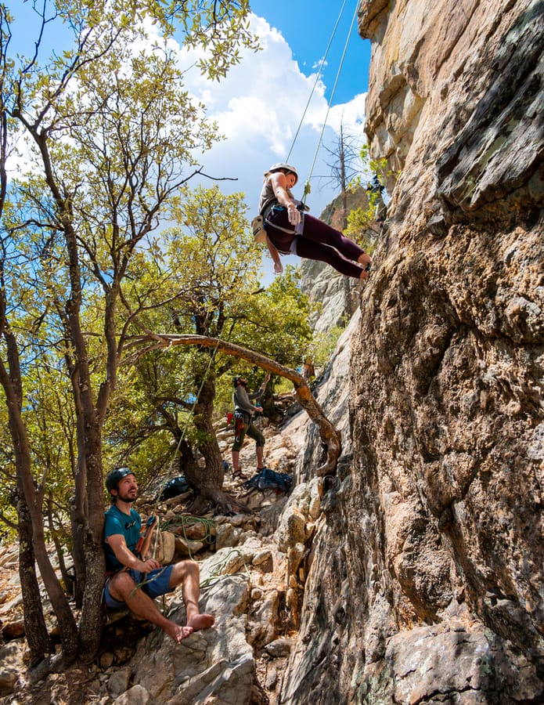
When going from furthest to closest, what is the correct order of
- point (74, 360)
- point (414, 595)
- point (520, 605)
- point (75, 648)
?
point (74, 360), point (75, 648), point (414, 595), point (520, 605)

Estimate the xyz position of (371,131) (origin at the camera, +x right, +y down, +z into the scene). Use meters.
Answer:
(1.80, -4.00, 8.22)

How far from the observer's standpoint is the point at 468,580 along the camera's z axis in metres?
2.26

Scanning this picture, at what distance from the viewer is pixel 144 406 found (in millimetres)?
9445

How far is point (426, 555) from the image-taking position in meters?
2.63

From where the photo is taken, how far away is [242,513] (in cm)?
862

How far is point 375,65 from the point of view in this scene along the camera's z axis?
7676 millimetres

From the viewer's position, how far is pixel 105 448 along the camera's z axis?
8.89 metres

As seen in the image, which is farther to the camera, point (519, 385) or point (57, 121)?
point (57, 121)

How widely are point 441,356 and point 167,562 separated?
5342mm

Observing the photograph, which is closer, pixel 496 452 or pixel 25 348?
pixel 496 452

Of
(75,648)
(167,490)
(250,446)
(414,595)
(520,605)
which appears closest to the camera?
(520,605)

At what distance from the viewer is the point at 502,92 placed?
7.63ft

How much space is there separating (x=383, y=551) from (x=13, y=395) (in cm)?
447

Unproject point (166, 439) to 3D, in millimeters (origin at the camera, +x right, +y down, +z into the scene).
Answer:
(-2343, 1935, 10039)

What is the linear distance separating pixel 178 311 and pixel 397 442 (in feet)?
22.3

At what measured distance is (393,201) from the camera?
3799 mm

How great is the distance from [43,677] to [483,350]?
5.48 m

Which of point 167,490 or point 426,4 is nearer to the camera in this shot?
point 426,4

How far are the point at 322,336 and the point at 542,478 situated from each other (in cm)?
1427

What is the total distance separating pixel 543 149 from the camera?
182 cm

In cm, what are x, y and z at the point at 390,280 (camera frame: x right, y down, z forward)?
(85, -52, 327)

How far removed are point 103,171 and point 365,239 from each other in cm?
835
